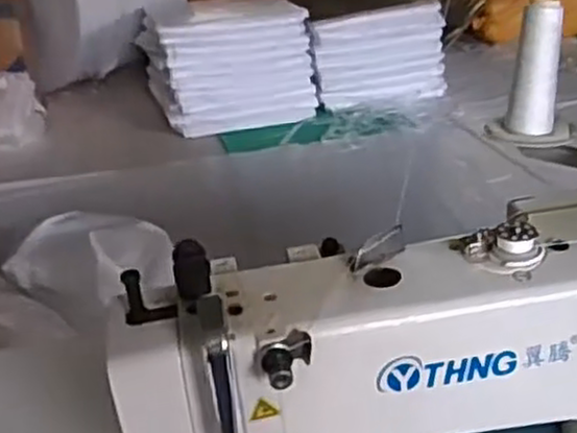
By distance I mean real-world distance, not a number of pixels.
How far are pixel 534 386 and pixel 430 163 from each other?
224.1cm

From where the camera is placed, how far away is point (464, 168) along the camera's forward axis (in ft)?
8.725

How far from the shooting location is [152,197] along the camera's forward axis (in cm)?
280.0

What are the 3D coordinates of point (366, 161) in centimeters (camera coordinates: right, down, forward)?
(30.5, -20.8, 286.1)

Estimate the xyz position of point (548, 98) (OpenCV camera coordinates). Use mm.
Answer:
(326, -148, 912)

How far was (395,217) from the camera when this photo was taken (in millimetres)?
2360

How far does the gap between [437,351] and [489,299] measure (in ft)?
0.138

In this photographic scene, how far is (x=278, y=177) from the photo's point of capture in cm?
283.3

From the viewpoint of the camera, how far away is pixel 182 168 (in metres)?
2.893

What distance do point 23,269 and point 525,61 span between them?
1.557 m

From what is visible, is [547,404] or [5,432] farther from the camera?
[5,432]

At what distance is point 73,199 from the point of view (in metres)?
2.765

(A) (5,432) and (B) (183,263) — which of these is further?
(A) (5,432)

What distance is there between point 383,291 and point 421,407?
2.90 inches

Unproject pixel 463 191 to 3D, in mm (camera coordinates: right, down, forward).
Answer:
(597, -85, 2518)

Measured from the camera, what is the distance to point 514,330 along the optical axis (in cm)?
43.3

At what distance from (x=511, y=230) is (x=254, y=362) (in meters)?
0.172

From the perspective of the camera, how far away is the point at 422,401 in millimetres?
443

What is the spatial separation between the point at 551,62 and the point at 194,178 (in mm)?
2081

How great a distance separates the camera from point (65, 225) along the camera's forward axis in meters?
2.229
